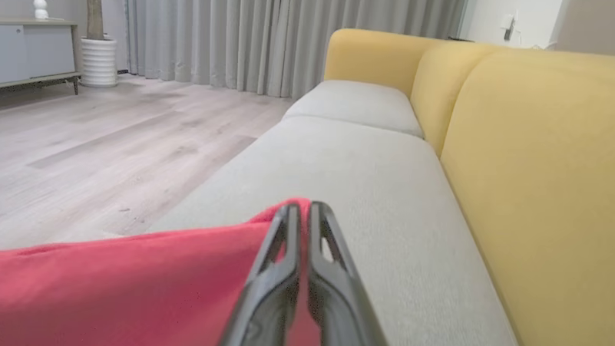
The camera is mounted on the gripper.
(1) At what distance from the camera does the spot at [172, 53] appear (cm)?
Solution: 355.3 cm
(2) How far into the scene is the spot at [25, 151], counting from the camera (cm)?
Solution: 163.0 cm
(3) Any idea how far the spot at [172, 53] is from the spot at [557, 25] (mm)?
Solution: 3156 mm
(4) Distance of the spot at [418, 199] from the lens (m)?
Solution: 0.759 m
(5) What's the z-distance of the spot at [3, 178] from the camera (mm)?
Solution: 1373 mm
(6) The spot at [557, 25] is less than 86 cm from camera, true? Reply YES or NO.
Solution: NO
